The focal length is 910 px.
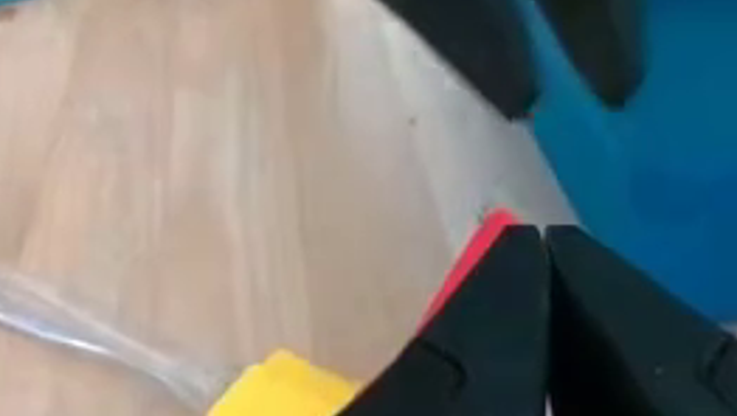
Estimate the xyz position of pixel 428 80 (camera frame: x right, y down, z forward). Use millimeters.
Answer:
(26, -54, 382)

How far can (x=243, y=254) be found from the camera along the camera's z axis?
0.31 metres

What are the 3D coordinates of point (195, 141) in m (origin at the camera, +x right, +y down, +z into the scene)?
(-0.066, -0.026, 0.362)

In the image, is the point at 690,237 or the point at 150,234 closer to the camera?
the point at 690,237

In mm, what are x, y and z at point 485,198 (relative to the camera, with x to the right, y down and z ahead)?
(41, -4, 320)

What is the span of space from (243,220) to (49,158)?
91mm

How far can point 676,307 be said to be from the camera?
0.268 ft

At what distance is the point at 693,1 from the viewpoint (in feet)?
1.34

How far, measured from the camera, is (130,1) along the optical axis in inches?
18.23

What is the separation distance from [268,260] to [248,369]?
5.1 centimetres

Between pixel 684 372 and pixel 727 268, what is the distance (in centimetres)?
18.9

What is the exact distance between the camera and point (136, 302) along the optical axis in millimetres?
297

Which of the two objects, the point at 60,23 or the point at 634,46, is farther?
the point at 60,23

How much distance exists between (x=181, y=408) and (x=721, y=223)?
6.02 inches

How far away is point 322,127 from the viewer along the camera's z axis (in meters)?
0.36

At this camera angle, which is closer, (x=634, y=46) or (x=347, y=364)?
(x=634, y=46)

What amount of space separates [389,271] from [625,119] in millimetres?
116

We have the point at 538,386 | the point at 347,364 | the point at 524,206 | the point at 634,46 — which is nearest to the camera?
the point at 538,386

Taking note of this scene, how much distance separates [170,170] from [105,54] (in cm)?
10.2

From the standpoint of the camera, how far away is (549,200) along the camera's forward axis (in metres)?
0.32

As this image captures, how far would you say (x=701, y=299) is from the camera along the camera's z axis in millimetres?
253

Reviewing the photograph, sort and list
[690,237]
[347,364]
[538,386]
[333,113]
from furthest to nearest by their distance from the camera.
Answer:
[333,113]
[347,364]
[690,237]
[538,386]

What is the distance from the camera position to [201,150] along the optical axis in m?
0.36
